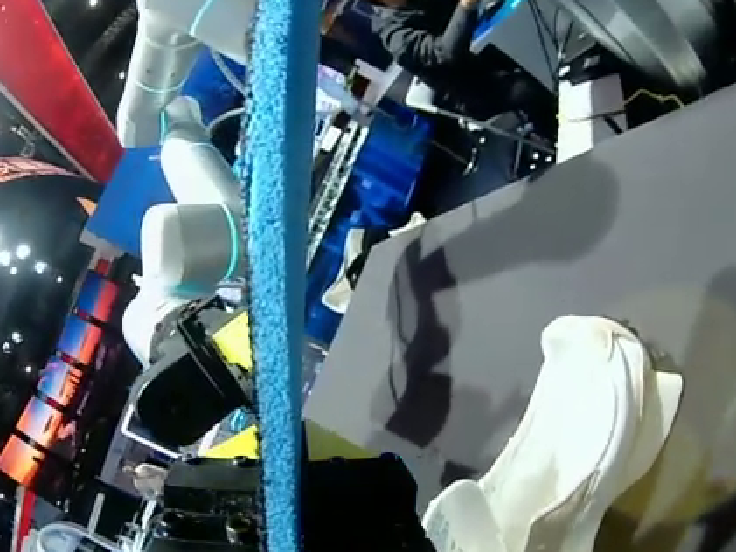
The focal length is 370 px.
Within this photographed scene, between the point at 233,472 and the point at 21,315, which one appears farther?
the point at 21,315

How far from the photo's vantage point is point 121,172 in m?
1.943

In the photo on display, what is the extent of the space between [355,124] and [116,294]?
453.4 cm

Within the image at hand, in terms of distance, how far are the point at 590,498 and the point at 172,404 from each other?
28.2 centimetres

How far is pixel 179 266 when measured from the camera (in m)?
0.360

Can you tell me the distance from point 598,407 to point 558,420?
0.130ft

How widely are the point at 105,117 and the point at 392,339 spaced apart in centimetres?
558.6

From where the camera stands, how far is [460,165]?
259.4 cm

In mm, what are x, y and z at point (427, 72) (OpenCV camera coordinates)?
(262, -797, 1296)

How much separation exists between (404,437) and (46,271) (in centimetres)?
611.3

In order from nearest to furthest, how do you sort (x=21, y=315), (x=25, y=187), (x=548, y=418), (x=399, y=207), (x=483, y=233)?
1. (x=548, y=418)
2. (x=483, y=233)
3. (x=399, y=207)
4. (x=25, y=187)
5. (x=21, y=315)

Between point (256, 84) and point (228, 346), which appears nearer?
point (256, 84)

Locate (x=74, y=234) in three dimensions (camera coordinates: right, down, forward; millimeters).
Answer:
(-4576, -707, 4474)

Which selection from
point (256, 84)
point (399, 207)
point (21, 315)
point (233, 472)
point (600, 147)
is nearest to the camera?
point (256, 84)

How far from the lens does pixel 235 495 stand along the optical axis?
0.223 ft

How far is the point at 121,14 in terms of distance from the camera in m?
3.303

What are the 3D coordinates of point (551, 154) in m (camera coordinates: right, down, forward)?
(0.933, -0.596, 1.616)

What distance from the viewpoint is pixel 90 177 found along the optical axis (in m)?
4.288

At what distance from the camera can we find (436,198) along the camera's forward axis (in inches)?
108.97

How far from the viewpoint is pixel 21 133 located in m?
2.868

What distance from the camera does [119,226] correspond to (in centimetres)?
194.5

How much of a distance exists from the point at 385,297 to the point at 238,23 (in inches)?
23.98
